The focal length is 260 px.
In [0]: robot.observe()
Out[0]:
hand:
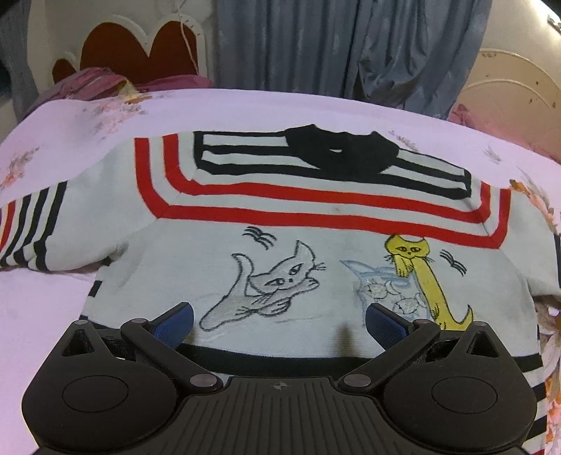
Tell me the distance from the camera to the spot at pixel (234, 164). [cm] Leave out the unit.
28.7
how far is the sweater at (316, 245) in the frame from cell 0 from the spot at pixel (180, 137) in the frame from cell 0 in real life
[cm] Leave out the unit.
22.7
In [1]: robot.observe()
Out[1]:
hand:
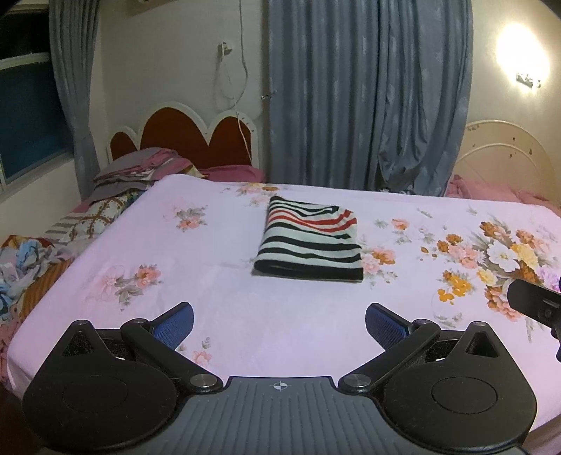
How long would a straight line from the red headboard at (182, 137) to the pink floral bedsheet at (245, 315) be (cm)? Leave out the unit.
179.7
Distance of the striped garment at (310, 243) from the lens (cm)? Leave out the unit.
57.5
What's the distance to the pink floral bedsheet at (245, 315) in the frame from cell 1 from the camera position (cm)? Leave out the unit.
42.6
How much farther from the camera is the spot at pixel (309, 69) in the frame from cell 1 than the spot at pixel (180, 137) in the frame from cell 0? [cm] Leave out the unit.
116.6
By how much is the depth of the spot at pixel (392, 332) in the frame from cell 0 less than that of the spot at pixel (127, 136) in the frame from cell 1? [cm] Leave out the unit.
169.7
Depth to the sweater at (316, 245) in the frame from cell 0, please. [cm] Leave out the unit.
22.3
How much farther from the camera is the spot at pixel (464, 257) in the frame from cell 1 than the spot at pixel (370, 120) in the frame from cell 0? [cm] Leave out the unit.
15.7
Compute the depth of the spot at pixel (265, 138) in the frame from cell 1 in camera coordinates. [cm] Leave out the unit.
179.7
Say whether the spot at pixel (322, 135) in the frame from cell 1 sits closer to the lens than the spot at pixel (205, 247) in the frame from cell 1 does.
No
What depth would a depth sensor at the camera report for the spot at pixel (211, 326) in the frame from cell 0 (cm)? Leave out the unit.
17.4
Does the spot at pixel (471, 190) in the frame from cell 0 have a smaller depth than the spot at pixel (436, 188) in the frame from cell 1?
Yes
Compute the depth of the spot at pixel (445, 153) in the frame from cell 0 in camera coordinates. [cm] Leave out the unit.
34.7
